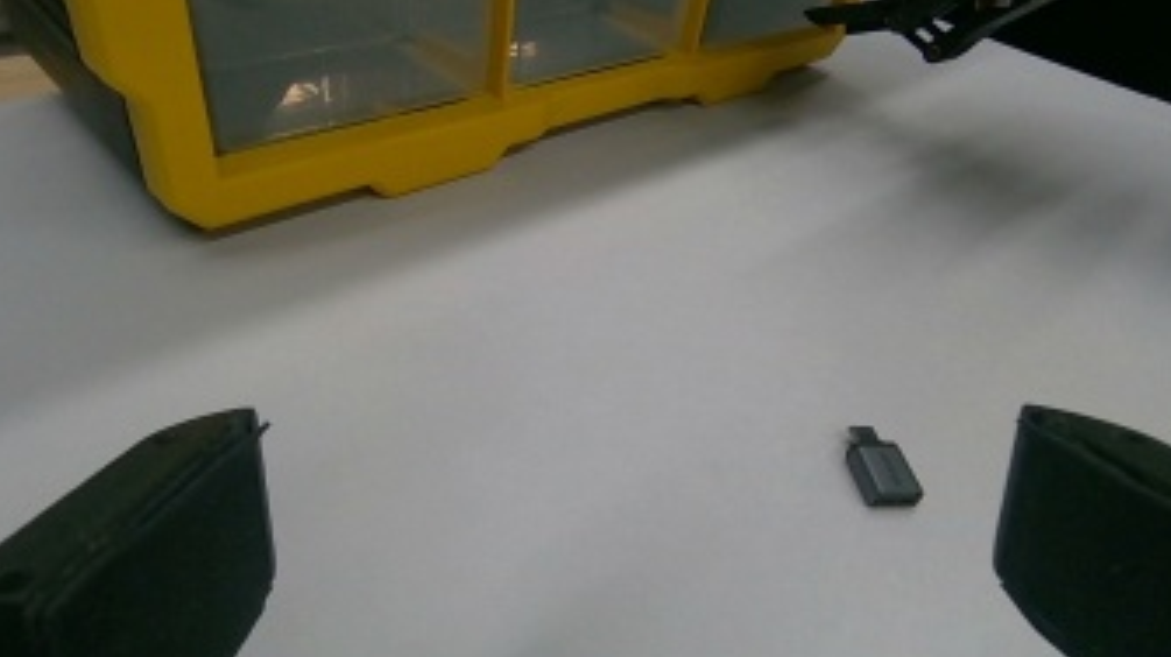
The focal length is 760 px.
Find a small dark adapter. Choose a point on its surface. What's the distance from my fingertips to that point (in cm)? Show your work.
Where the fingertips would meet: at (617, 438), depth ≈ 11.4 cm
Small dark adapter: at (882, 477), depth ≈ 20.4 cm
Forward = object depth - fingertip depth = 20.4 - 11.4 = 9.0 cm
Right of the fingertips ≈ 7.9 cm
Down from the fingertips ≈ 1.6 cm
Total distance = √(forward² + right² + down²) = √(9.0² + 7.9² + 1.6²) = 12.1 cm
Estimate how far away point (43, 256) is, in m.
0.23
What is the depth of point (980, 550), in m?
0.20
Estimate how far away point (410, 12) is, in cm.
26.2
